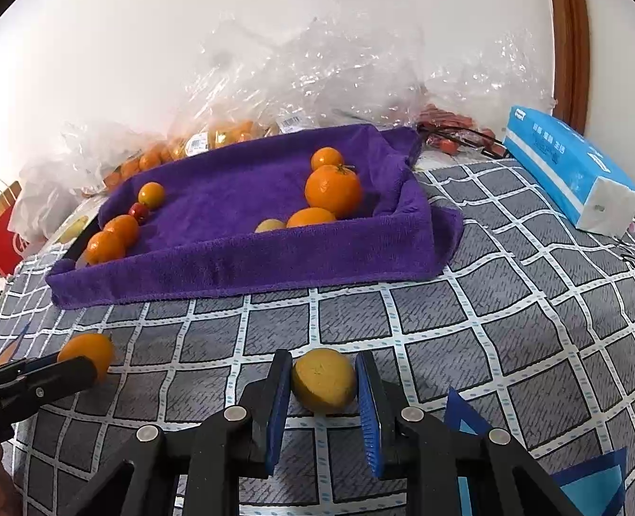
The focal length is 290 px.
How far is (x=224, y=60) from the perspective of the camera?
35.9cm

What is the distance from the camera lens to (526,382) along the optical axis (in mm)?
102

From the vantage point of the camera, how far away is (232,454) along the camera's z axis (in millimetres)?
61

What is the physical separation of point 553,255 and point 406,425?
0.166m

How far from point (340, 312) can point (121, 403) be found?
0.145m

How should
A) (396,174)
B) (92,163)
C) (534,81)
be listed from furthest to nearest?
1. (92,163)
2. (534,81)
3. (396,174)

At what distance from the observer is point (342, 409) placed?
0.335ft

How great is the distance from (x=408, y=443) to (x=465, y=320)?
9.1 cm

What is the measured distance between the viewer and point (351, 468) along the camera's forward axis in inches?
3.69

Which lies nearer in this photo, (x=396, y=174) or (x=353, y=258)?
(x=353, y=258)

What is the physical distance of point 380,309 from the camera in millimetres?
156

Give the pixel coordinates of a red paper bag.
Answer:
(2, 242)

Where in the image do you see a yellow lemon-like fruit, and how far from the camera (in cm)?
(324, 379), 10.1 cm

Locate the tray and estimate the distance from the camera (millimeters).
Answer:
(243, 266), 174 millimeters

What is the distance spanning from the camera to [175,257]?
0.172 m

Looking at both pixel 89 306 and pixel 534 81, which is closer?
pixel 89 306

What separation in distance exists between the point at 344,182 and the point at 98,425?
0.232m

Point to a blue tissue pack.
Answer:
[569,171]

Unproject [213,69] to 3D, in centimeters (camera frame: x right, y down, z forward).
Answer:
(-16.2, -30.1, 36.8)

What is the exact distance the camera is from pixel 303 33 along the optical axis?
350 mm

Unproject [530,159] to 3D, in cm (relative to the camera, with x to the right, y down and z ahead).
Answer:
(21.7, -10.8, 23.0)
